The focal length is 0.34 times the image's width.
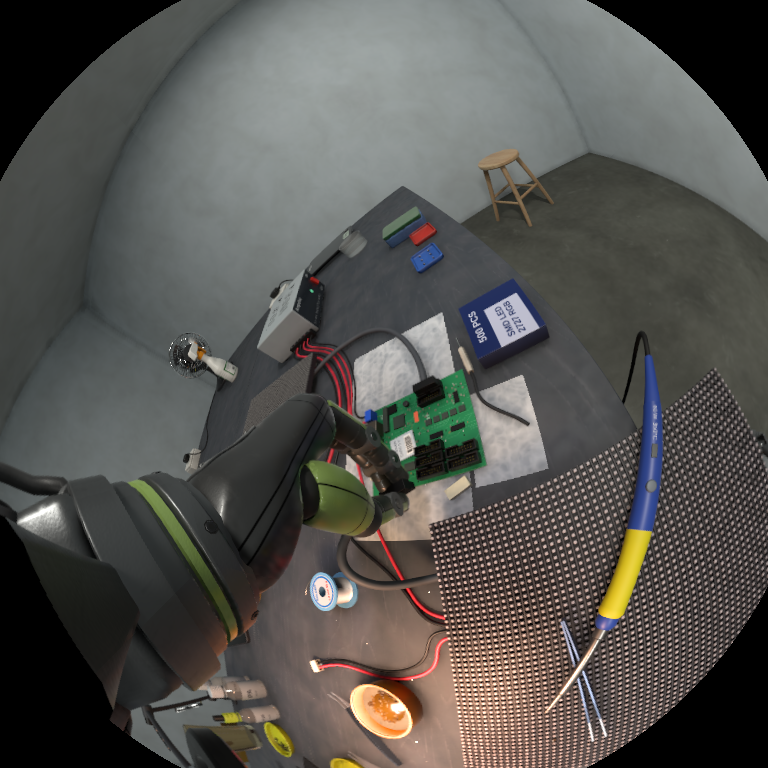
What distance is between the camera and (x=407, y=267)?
42.3cm

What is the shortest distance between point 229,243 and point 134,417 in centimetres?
202.2

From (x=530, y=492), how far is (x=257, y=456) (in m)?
0.158

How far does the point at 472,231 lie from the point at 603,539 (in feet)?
6.706

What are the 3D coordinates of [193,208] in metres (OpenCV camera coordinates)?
(-1.502, -1.384, 1.343)

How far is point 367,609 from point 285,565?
7.76 inches

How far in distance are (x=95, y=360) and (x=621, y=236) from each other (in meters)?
4.473

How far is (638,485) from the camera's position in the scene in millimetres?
87

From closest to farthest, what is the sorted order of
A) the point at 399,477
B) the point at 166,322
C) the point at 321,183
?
the point at 399,477, the point at 321,183, the point at 166,322

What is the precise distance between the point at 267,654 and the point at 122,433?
284.0cm

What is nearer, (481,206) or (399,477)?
(399,477)

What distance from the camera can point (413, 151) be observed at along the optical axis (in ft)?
4.366

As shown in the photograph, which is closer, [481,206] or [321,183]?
[321,183]

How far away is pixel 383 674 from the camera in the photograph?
5.27 inches

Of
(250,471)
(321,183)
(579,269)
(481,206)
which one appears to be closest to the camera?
(250,471)

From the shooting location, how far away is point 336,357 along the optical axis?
43.3cm

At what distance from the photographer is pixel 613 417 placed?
0.453ft

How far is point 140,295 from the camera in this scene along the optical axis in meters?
1.737

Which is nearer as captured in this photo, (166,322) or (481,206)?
(481,206)

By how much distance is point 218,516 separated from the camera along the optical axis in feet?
0.182

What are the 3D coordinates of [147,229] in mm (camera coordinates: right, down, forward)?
(-2042, -1334, 1307)

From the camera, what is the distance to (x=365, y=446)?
164 millimetres

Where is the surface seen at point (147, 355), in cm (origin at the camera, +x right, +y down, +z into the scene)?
(-282.8, -34.1, 221.5)
